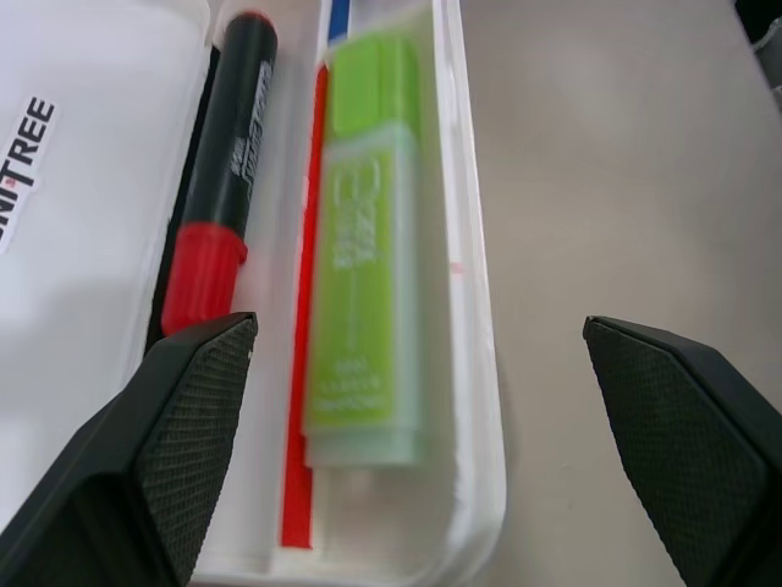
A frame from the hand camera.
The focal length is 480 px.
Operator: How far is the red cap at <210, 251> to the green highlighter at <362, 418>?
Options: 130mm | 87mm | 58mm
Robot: 58mm
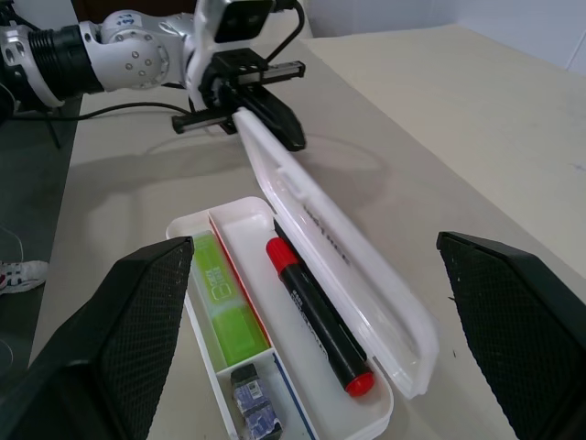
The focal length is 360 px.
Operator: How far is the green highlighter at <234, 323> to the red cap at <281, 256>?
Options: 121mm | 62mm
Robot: 62mm
